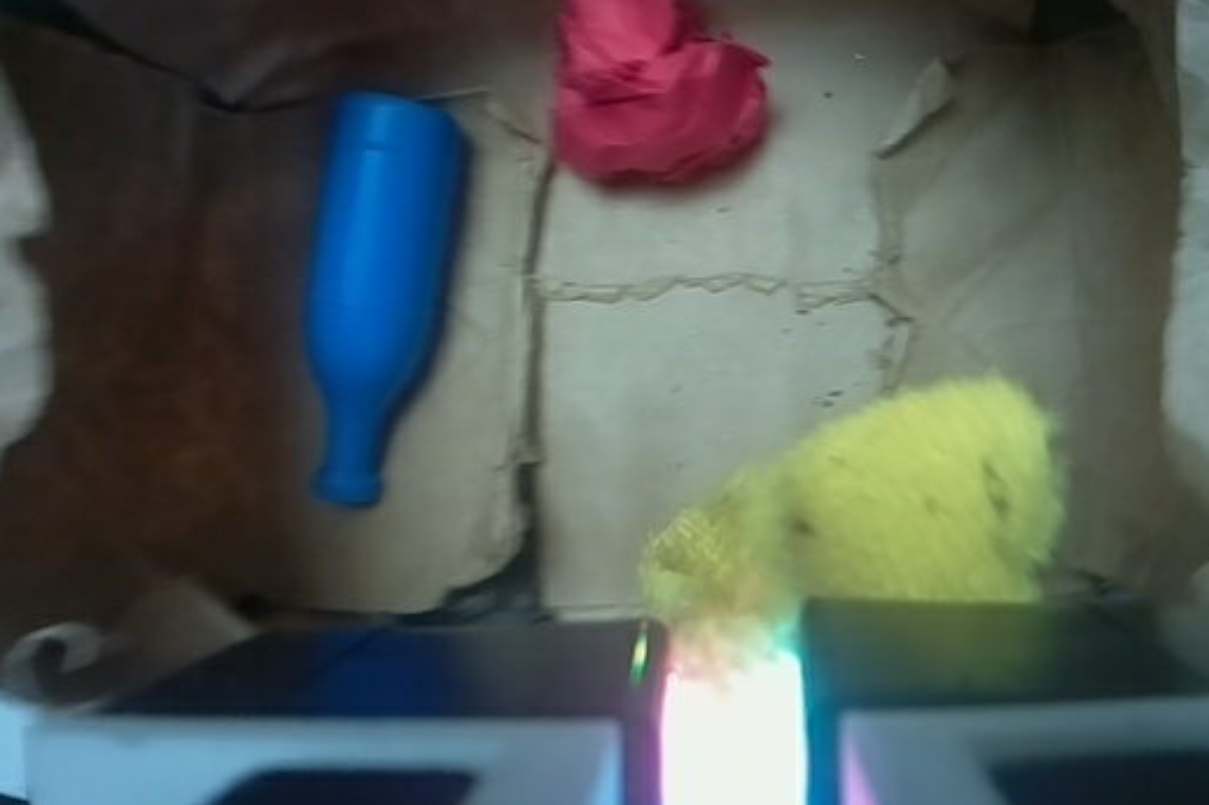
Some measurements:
**If y counts upward from the bottom of the image, does min(y of the bottle near x=379, y=283, y of the wad) equal the y of the bottle near x=379, y=283?**
yes

**Were the wad and the bottle near x=379, y=283 swapped, would the camera then see the wad to the left or right of the bottle near x=379, y=283?**
left

**To drag a cursor across this photo from the bottle near x=379, y=283 to the wad, which way would you move the mouse, right or left?**
right

